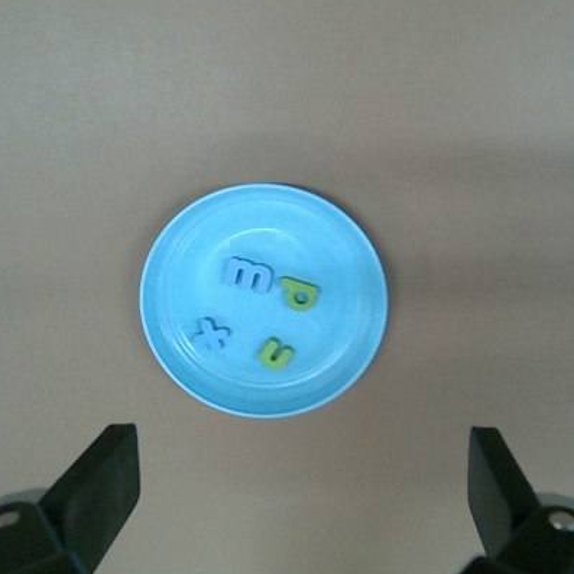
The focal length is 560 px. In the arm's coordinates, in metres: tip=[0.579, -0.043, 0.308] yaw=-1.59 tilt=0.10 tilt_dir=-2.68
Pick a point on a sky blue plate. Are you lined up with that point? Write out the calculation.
Sky blue plate: at (340, 262)
Where the gripper would land: (308, 254)
Offset right in the picture: about 0.027 m
Offset up in the picture: about -0.007 m
Picture right, in the arm's axes = (cos(yaw), sin(yaw)) = (cos(-1.59), sin(-1.59)) = (-0.019, -1.000)
Picture up, in the arm's axes = (-sin(yaw), cos(yaw)) = (1.000, -0.019)
Move = offset right * picture right + offset up * picture up = 0.027 * (-0.019, -1.000) + (-0.007) * (1.000, -0.019) = (-0.008, -0.027) m
Goal = tip + move = (0.579, -0.043) + (-0.008, -0.027) = (0.571, -0.070) m
Distance to move = sqrt((-0.008)^2 + (-0.027)^2) = 0.028 m
Lined up (within 0.02 m)? 0.028 >= 0.02, so no
